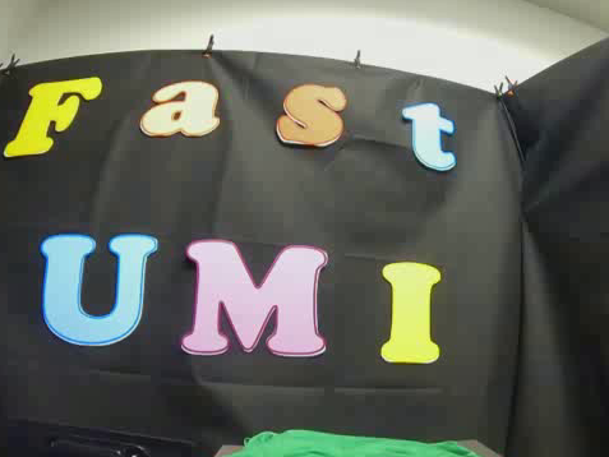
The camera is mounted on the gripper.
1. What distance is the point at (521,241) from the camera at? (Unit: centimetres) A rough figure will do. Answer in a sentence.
The distance from the camera to the point at (521,241) is 111 cm.
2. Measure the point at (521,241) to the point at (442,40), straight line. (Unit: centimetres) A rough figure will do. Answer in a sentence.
The point at (442,40) lies at a distance from the point at (521,241) of about 95 cm.
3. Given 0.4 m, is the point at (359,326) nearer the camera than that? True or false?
False.
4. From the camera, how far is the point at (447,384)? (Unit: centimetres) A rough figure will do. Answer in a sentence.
The point at (447,384) lies at roughly 98 cm from the camera.
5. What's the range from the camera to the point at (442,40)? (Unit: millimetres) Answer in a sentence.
The z-distance from the camera to the point at (442,40) is 1414 mm.
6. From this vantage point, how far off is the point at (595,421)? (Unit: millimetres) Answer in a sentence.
The distance between the lens and the point at (595,421) is 709 mm.
